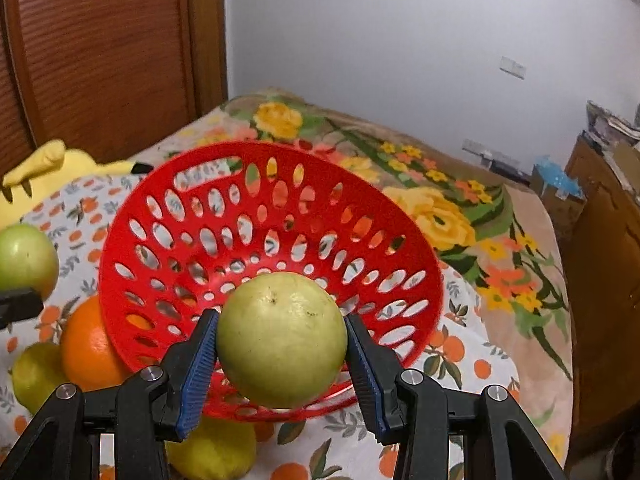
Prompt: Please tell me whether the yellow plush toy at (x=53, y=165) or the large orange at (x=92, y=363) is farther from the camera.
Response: That's the yellow plush toy.

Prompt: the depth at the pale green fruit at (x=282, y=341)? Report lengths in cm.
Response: Depth: 8.8 cm.

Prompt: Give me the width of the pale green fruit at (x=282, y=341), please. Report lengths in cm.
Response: Close to 4.5 cm.

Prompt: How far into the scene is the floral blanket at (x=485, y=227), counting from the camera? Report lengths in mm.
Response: 774 mm or so.

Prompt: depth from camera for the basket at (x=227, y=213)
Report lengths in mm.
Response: Looks like 291 mm.

